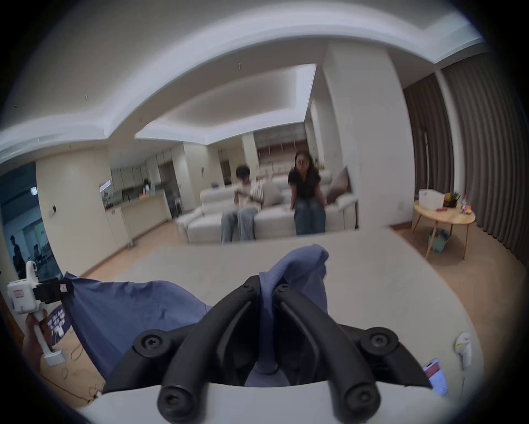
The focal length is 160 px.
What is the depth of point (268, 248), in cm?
98.1
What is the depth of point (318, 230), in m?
1.715
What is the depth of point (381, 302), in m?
0.390
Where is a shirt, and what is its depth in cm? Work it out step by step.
Position in the image: (305, 187)
Endpoints: (288, 183), (317, 185)
Apparent size = √((317 − 288)² + (185 − 183)²) = 29 px
True size ≈ 34.9 cm
Distance = focal length × true size ÷ apparent size = 160 × 34.9 ÷ 29 = 192.6 cm
